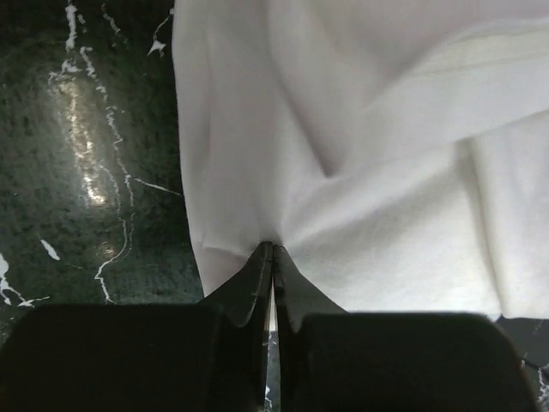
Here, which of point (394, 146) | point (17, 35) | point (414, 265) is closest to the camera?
point (17, 35)

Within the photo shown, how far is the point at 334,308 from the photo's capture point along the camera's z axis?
3.13 inches

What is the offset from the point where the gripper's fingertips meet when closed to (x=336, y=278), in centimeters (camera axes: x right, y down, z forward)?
(3.0, 1.2, 0.4)

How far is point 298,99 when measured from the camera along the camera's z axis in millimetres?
116

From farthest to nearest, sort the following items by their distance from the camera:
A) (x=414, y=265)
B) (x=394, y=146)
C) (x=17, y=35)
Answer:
(x=414, y=265)
(x=394, y=146)
(x=17, y=35)

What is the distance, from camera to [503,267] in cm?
16.6

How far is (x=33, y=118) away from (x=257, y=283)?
0.299 ft

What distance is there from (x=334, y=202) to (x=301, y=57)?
5.6 cm

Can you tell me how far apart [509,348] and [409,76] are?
0.356 ft

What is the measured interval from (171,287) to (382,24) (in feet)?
0.442

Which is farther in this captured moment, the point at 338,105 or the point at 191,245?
the point at 191,245

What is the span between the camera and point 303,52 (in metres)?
0.110

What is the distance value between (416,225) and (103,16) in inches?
5.55

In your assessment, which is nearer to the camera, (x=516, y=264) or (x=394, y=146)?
(x=394, y=146)

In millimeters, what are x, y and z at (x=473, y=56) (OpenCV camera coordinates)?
(71, -55, 118)

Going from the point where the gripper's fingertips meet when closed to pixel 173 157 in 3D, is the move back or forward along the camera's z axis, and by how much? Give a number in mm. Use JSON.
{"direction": "back", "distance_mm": 23}

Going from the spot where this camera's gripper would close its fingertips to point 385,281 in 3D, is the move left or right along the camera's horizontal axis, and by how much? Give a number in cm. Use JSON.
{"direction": "right", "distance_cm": 5.5}

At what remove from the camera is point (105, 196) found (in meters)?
0.126

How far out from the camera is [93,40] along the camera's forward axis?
0.103 m

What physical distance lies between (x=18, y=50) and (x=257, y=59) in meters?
0.072

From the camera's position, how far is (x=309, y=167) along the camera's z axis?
4.99 inches

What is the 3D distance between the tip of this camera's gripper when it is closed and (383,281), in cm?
5.6

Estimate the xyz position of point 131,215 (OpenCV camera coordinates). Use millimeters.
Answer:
(-57, 3, 132)

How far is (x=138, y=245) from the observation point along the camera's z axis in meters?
0.139

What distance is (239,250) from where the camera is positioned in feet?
0.452

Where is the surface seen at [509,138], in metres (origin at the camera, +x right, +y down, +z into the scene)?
(0.095, -0.029, 0.135)
